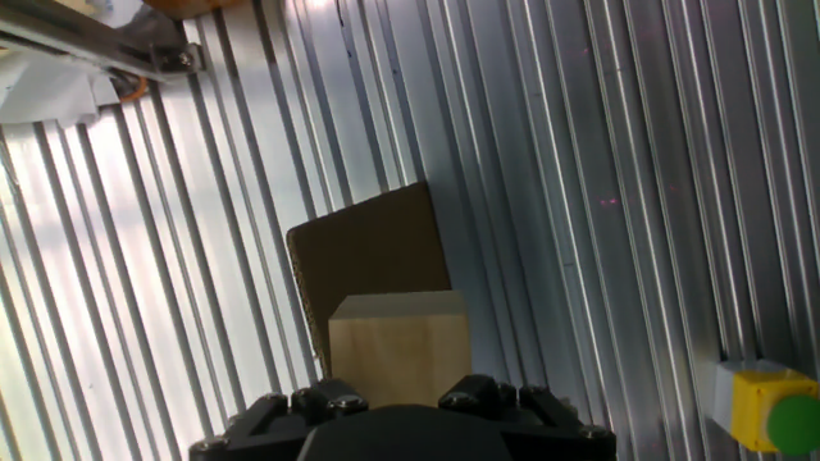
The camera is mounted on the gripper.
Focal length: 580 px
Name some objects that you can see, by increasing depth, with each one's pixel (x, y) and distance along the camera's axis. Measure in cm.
brown cardboard piece: [388, 242], 48.4 cm
yellow emergency stop box: [762, 405], 56.6 cm

